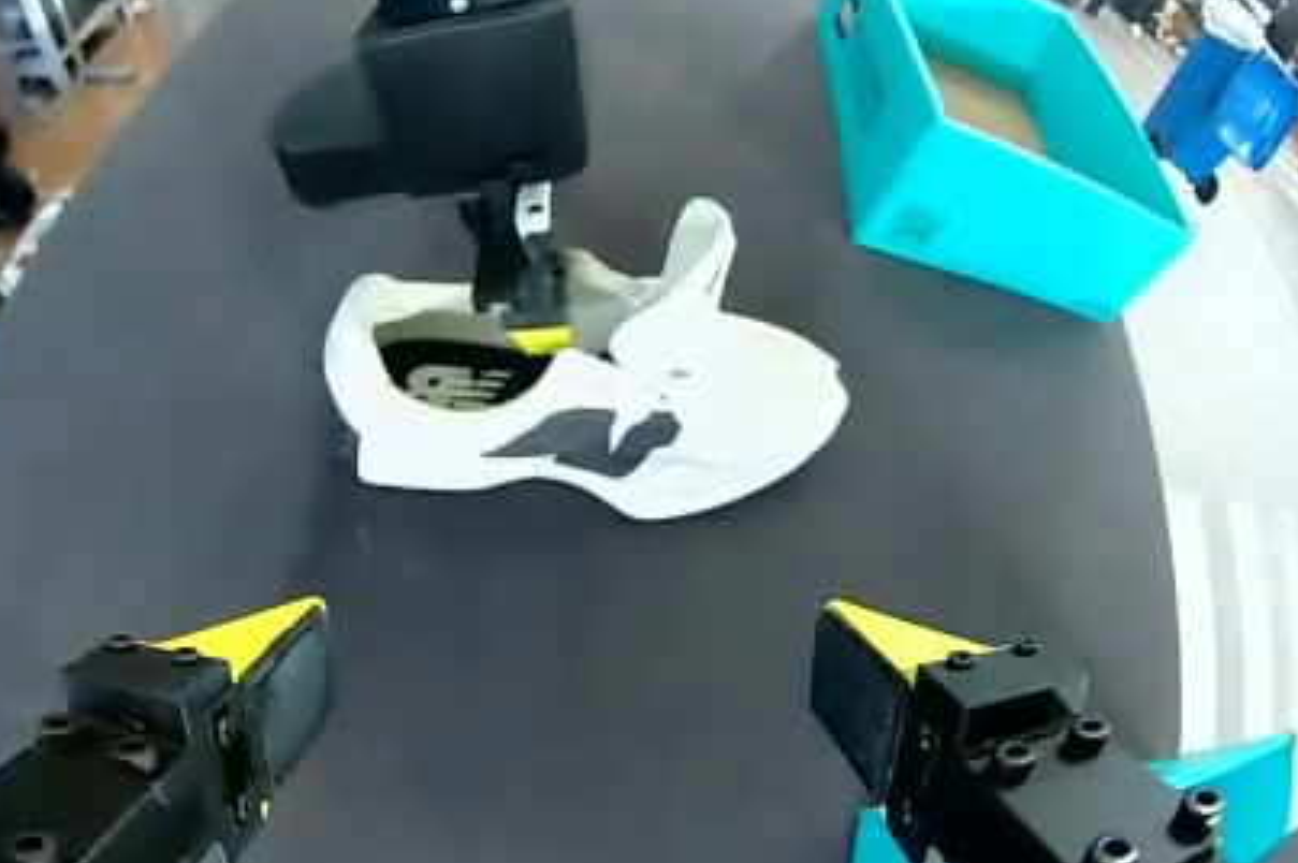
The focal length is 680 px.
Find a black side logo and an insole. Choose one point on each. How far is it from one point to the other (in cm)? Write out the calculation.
Black side logo: at (571, 442), depth ~ 33.1 cm
Insole: at (462, 378), depth ~ 36.4 cm
Difference in the image plane ~ 6.7 cm
Depth difference = 36.4 - 33.1 = 3.3 cm
Total distance = sqrt(difference in the image plane**2 + depth difference**2) = sqrt(6.7**2 + 3.3**2) = 7.5 cm
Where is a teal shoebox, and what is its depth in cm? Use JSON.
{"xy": [1000, 162], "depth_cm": 39.6}
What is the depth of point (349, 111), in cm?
21.2
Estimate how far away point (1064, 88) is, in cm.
58.6
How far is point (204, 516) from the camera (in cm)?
34.3
